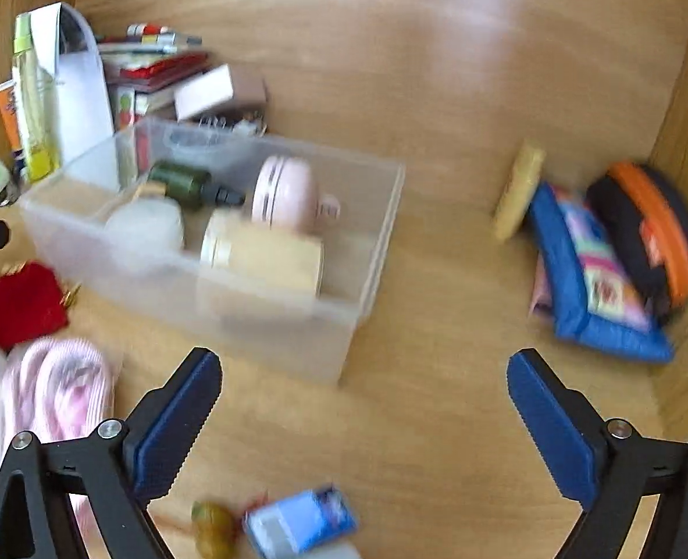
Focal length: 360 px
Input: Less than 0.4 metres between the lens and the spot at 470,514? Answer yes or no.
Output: Yes
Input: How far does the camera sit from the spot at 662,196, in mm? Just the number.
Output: 191
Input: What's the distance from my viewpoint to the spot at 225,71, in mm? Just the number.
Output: 281
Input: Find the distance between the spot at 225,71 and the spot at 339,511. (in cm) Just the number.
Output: 34.9
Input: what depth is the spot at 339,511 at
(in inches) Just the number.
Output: 5.8
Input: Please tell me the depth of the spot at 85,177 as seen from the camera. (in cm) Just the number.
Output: 23.4
